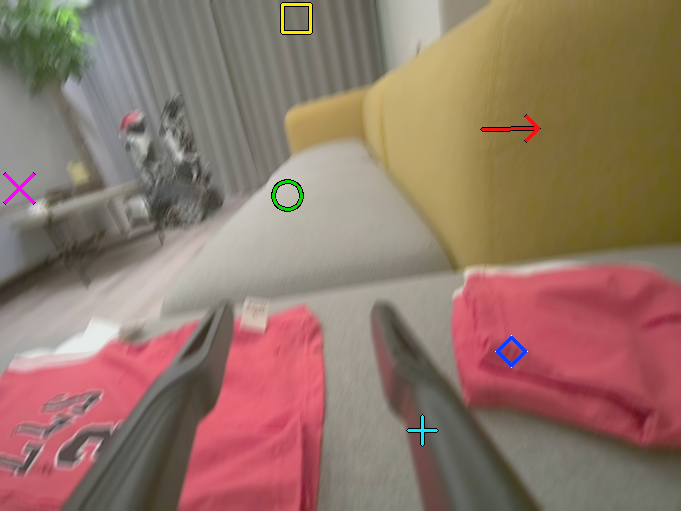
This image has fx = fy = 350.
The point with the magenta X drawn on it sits 234.6 centimetres from the camera.
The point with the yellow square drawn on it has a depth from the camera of 323.3 centimetres.
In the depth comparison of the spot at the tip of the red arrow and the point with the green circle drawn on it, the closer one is the spot at the tip of the red arrow.
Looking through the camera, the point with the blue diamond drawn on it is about 22.7 centimetres away.
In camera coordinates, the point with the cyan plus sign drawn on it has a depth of 7.1 centimetres.
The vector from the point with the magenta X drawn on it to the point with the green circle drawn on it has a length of 255.8 centimetres.
